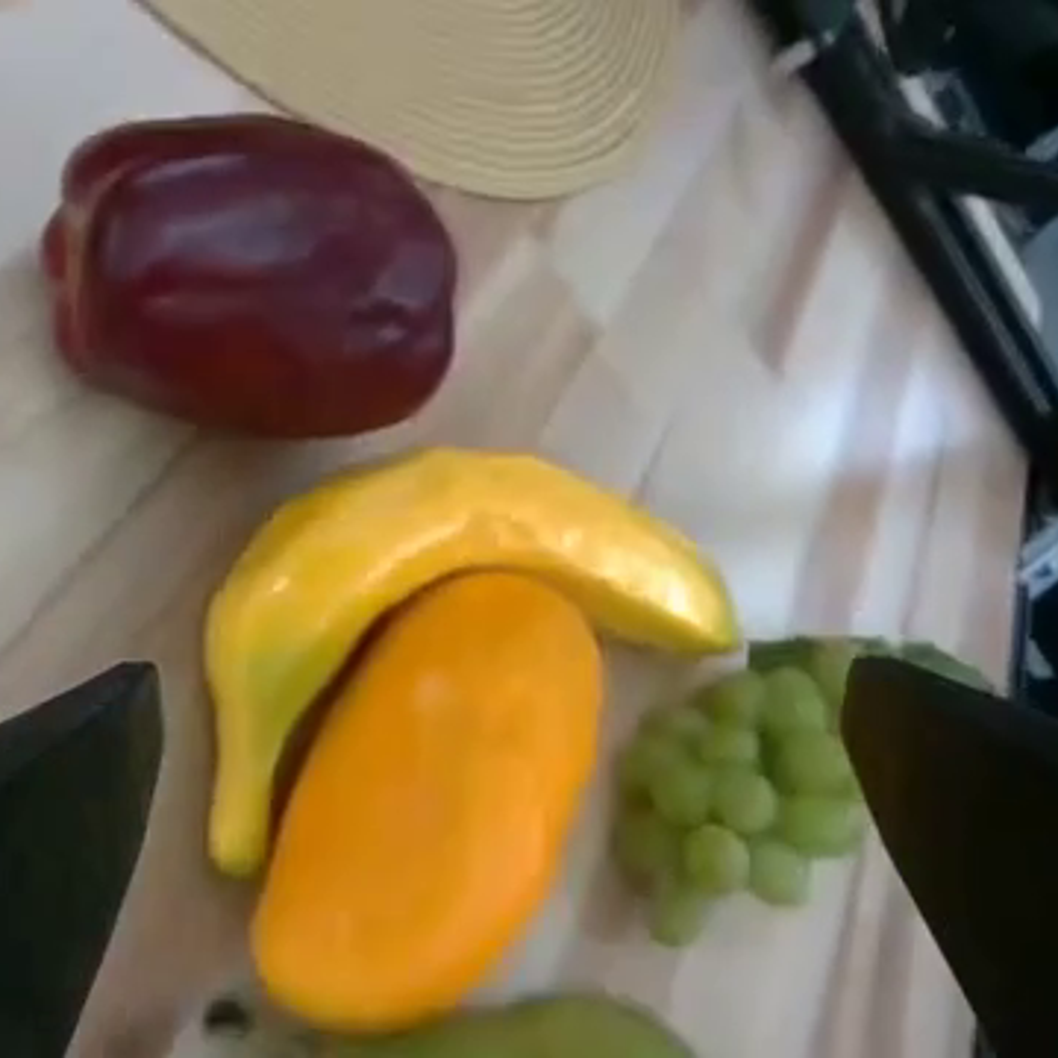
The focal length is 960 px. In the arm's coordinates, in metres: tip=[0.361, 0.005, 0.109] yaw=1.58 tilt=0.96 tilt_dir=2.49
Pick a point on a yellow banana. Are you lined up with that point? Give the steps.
Yellow banana: pixel (439, 512)
Spot straight below the gripper: (101, 784)
Error right in the image ≈ 0.057 m
Error up in the image ≈ 0.061 m
Image right, in the arm's axes = (cos(yaw), sin(yaw)) = (cos(1.58), sin(1.58)) = (-0.009, 1.000)
Image up, in the arm's axes = (-sin(yaw), cos(yaw)) = (-1.000, -0.009)
Move = error right × image right + error up × image up = 0.057 × (-0.009, 1.000) + 0.061 × (-1.000, -0.009) = (-0.062, 0.056) m
Goal = tip + move = (0.361, 0.005) + (-0.062, 0.056) = (0.299, 0.061) m
Length of the move = √((-0.062)² + 0.056²) = 0.084 m
Lined up (within 0.02 m)? 0.084 ≥ 0.02, so no
